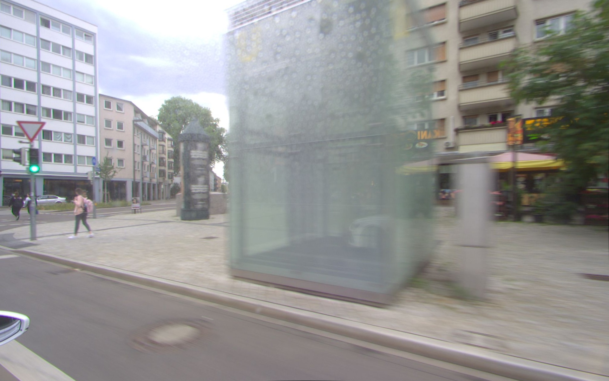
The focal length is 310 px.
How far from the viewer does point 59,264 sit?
7118 millimetres

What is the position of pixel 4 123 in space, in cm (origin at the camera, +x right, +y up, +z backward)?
(-3594, 831, -3727)

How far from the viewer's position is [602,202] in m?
11.5

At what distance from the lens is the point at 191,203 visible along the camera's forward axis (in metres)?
16.4

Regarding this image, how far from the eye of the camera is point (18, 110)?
38560 millimetres

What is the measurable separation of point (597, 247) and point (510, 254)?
261 cm

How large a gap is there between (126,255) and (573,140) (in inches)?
521

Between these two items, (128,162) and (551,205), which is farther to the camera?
(128,162)

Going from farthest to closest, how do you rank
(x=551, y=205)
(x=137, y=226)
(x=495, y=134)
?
(x=495, y=134)
(x=137, y=226)
(x=551, y=205)

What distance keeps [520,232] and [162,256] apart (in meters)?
11.1

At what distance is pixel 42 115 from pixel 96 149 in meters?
7.23

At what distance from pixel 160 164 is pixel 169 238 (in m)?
64.5

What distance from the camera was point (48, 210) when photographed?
26.1 metres

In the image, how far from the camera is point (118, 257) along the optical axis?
7.22 m

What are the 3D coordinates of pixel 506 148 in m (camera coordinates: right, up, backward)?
(12.99, 2.97, -20.09)

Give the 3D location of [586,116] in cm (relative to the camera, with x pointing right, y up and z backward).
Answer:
(825, 226, -912)

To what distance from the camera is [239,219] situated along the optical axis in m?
5.18

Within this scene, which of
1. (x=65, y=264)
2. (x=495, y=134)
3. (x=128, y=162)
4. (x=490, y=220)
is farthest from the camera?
(x=128, y=162)

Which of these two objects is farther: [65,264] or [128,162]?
[128,162]

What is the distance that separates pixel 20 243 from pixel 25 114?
40.3 m

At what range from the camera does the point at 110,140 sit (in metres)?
51.3

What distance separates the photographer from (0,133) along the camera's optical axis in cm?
3691

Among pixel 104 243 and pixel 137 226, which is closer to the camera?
pixel 104 243
